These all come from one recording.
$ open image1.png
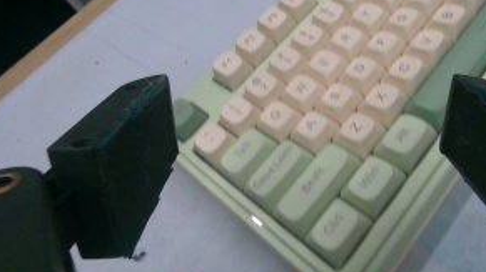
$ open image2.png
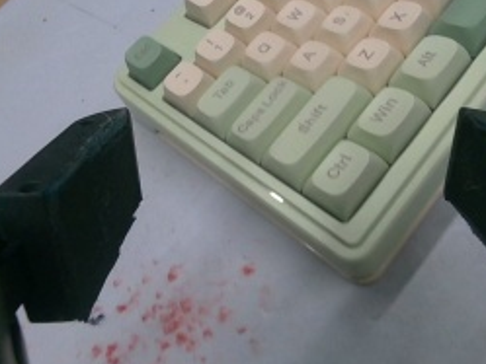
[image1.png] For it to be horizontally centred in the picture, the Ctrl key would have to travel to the left.
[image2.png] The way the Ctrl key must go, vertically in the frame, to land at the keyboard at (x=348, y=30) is up.
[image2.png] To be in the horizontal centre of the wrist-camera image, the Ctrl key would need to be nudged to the left.
